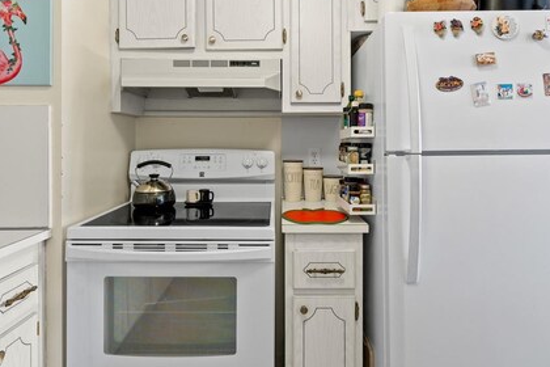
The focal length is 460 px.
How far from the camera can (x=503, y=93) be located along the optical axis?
1526mm

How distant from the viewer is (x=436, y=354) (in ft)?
5.24

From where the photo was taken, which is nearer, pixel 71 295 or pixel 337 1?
pixel 71 295

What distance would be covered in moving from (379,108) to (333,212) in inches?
22.8

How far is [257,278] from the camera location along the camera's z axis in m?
1.69

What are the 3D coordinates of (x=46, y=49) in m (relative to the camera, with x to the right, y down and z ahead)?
(-0.84, -0.50, 1.68)

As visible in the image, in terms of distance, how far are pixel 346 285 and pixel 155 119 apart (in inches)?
53.6

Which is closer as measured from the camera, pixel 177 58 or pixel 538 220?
pixel 538 220

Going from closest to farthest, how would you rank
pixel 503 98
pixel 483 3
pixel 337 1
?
pixel 503 98
pixel 483 3
pixel 337 1

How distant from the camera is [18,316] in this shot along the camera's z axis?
60.4 inches

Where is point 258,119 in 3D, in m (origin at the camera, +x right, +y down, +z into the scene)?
(-0.09, -0.35, 2.49)

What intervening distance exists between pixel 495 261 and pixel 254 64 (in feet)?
4.14

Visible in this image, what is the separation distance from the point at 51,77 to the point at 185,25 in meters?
0.69

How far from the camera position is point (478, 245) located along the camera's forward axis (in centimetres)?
157

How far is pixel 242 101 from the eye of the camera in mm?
2439

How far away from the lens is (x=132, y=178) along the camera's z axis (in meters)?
2.36

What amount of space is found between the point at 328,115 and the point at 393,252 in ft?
3.38

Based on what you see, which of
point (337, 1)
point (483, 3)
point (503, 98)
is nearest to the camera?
point (503, 98)

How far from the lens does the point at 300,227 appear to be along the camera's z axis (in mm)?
1863

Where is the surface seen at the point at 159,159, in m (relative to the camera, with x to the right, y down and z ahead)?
(-0.59, -0.13, 2.36)

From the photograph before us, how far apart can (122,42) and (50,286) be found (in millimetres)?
1119

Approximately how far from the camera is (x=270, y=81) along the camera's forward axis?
2.06 metres
